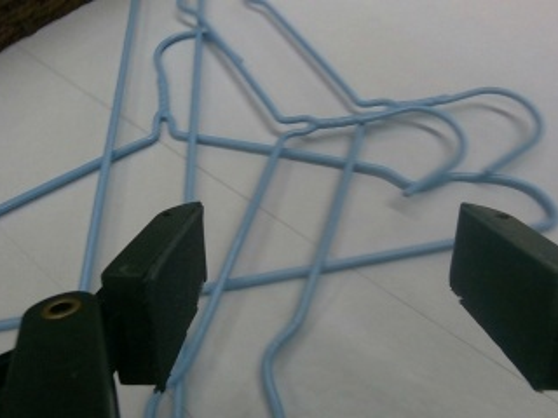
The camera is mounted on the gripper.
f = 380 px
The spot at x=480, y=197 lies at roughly 0.197 metres from the camera.
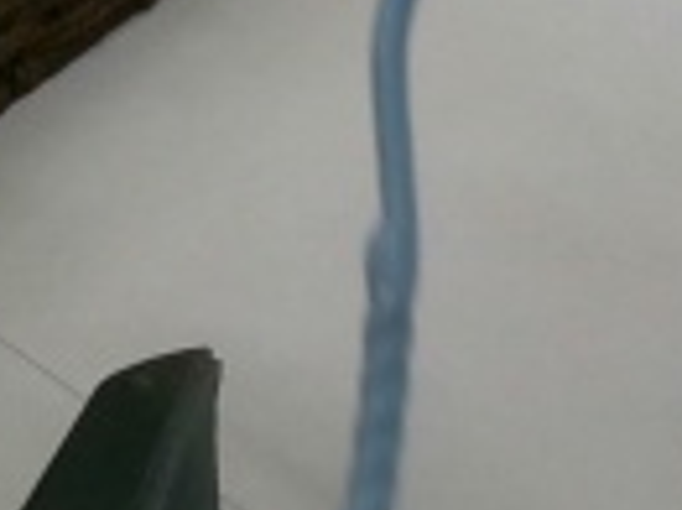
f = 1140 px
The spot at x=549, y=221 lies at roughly 0.269 metres from the camera.
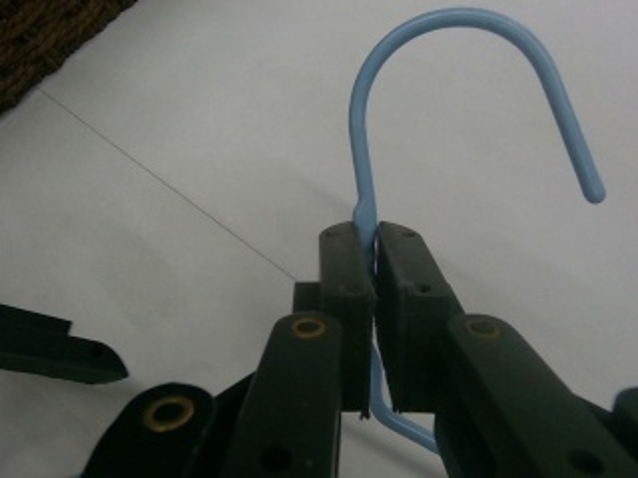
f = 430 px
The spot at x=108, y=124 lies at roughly 0.208 metres from the camera.
